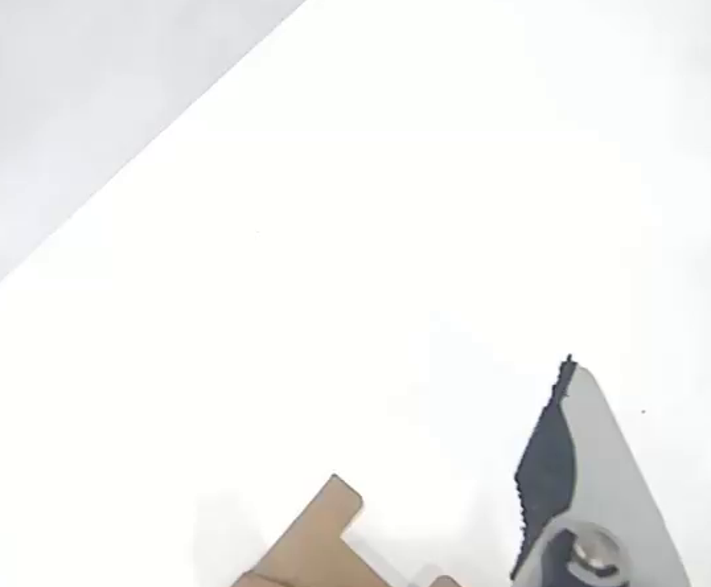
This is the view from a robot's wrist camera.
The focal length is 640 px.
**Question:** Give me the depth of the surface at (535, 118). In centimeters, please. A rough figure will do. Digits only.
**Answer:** 36

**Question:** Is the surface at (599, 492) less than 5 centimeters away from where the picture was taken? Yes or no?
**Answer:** No

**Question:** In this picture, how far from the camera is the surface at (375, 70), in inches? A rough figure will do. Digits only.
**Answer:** 15

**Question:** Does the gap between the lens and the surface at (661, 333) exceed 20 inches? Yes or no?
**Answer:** No

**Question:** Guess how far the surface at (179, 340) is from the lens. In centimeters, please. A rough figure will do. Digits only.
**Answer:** 31

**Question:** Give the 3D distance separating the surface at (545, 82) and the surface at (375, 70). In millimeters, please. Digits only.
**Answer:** 91

